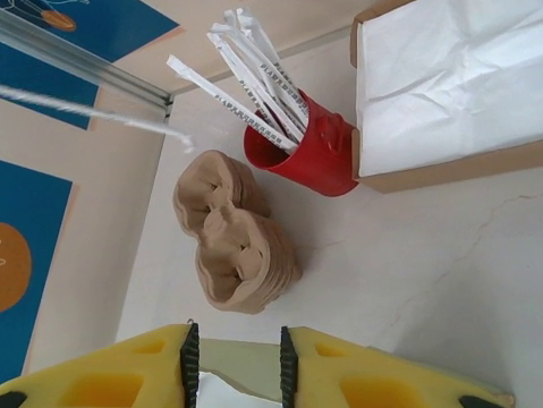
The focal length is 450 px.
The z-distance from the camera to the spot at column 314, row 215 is 56 cm.
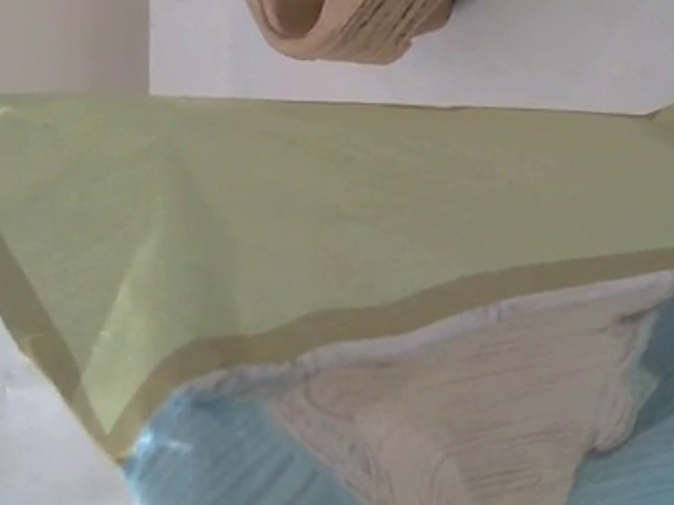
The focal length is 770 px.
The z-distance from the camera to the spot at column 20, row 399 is 17 cm.
